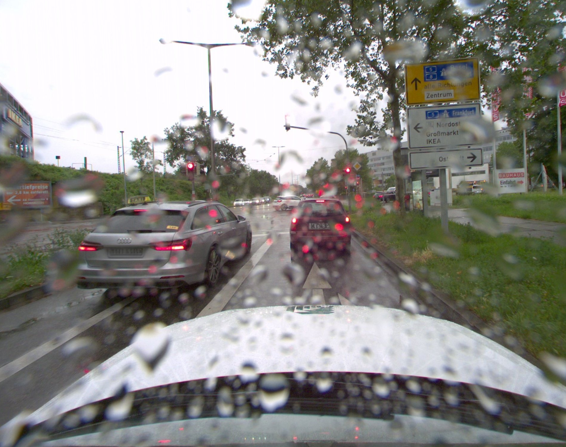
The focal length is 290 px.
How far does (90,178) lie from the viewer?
38328mm

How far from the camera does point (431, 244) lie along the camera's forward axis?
23.6 feet

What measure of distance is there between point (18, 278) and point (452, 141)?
384 inches

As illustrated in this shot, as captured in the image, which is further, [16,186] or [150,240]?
[16,186]

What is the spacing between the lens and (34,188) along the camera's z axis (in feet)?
108

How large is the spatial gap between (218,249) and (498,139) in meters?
7.36

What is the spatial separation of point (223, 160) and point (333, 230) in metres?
57.2

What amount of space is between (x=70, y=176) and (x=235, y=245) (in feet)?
135

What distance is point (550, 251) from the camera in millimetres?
5545

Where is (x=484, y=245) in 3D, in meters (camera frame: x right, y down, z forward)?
(5.05, 0.54, 6.93)

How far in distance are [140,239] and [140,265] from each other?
1.19ft

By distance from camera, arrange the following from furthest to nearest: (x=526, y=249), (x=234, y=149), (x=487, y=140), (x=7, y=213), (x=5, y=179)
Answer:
(x=234, y=149) > (x=5, y=179) > (x=7, y=213) > (x=487, y=140) > (x=526, y=249)

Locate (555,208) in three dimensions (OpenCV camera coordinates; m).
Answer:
(12.58, -0.67, 12.37)

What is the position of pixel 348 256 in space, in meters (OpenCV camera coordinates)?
(1.69, 0.80, 7.30)

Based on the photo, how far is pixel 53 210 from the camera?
34.1 meters

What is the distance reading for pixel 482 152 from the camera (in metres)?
7.21

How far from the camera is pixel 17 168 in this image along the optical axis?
32526 millimetres

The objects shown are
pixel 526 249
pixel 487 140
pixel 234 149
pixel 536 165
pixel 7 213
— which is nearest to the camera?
pixel 526 249

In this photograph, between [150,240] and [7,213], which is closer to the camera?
[150,240]

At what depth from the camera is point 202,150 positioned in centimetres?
6579

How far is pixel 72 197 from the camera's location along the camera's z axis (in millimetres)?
34791

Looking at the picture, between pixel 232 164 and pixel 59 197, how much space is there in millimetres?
39495

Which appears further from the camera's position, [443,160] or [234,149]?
[234,149]
